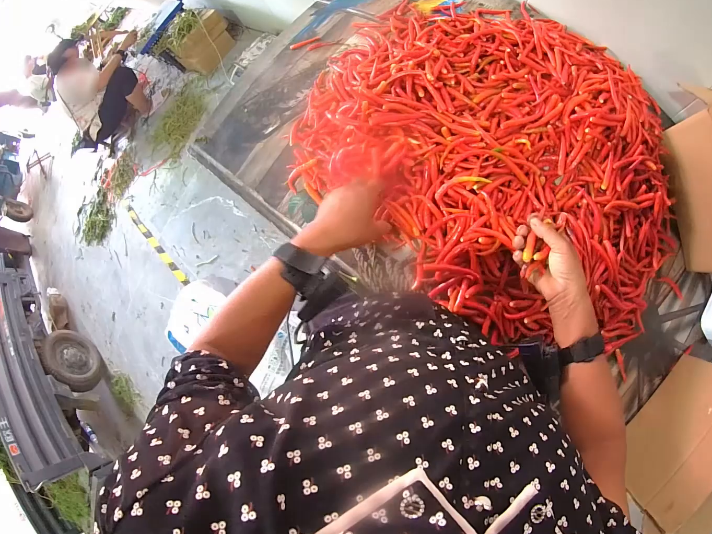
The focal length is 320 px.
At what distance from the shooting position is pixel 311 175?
52.0 cm

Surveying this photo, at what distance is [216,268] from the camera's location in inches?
52.89

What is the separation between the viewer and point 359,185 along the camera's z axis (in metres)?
0.406

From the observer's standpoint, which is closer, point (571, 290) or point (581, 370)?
point (581, 370)

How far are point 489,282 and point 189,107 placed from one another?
1.802m

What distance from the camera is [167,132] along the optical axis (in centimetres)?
151.8

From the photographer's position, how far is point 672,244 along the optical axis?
14.63 inches

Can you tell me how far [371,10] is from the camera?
20.26 inches

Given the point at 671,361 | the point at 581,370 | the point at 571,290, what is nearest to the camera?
the point at 581,370

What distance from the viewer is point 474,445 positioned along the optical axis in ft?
0.523

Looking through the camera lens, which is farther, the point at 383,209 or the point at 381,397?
the point at 383,209

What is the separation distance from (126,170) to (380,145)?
1893 millimetres

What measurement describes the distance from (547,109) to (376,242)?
35.5cm

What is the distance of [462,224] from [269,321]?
28.6cm

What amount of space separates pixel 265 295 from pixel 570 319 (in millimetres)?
344

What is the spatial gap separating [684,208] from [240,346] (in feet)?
2.378

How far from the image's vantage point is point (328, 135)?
1.635 feet

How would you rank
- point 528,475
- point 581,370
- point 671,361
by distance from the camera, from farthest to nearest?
1. point 671,361
2. point 581,370
3. point 528,475

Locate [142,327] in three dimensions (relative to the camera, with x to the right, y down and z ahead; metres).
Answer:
(-1.152, 0.294, 1.421)

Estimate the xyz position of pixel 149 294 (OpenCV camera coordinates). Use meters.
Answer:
(-1.115, 0.120, 1.461)

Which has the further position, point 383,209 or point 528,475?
point 383,209

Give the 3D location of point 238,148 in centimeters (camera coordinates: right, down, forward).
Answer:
(-23.2, -23.3, 57.0)

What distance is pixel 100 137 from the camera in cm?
168.5
